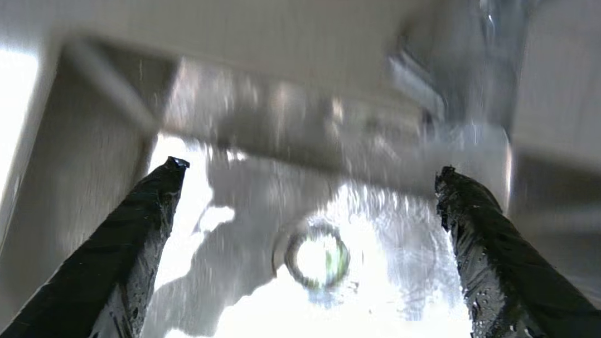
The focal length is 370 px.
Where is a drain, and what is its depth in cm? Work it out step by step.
Location: (316, 256)
Opposite edges: (301, 228), (332, 287)
Size in the image = sqrt((332 - 301)**2 + (287 - 228)**2) = 67 px
Actual size ~ 8.8 cm
Depth = focal length * actual size / size in the image = 370 * 8.8 / 67 = 48.6 cm
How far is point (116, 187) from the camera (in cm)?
40.8
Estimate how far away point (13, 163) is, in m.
0.251
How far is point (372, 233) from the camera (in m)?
0.483
